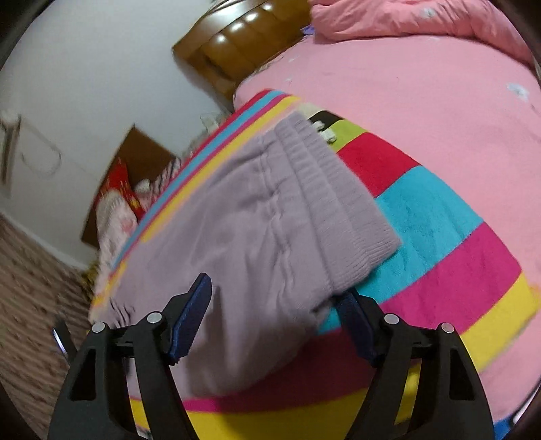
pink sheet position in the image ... x=423, y=94
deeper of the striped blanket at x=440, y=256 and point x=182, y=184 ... Point x=182, y=184.
